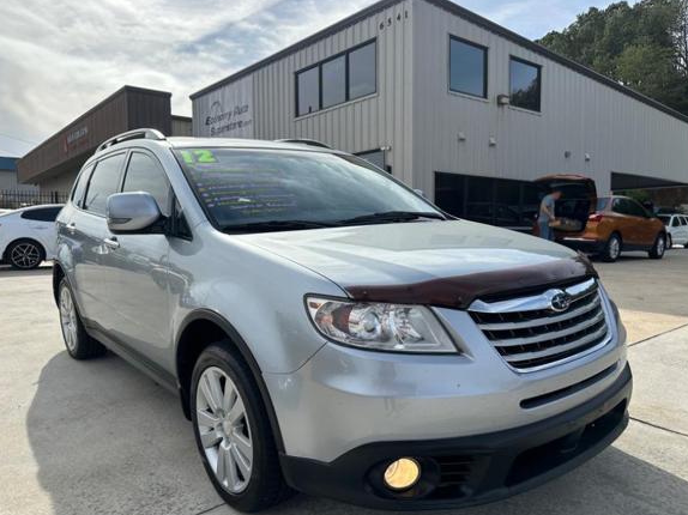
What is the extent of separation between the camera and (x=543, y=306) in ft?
6.22

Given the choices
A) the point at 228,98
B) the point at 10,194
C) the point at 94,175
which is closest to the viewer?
the point at 94,175

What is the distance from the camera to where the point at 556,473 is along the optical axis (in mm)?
1843

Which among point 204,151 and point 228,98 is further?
point 228,98

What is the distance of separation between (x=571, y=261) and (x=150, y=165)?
90.9 inches

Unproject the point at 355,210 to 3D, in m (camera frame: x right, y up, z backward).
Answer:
(0.06, 0.25, -2.86)

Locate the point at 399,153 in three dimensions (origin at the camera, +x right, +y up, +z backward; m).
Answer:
(1.23, 2.28, -11.81)

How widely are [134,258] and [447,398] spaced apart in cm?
201

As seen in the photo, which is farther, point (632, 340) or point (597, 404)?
point (632, 340)

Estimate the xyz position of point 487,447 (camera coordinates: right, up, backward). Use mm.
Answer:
(449, -595, -1667)

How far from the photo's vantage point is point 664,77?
163 ft

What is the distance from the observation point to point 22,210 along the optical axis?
11365 millimetres

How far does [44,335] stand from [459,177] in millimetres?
9767

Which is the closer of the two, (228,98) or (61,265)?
(61,265)

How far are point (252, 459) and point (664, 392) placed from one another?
293cm

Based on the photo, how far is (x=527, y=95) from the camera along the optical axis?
48.0 ft

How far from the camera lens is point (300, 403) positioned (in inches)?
70.0

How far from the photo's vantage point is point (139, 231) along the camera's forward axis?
2.61 metres

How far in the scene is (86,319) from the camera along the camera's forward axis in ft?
13.2

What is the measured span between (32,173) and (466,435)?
131 feet

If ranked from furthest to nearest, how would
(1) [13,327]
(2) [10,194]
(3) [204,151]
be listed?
(2) [10,194], (1) [13,327], (3) [204,151]

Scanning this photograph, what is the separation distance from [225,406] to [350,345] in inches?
30.1

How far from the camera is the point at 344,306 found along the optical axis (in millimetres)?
1746
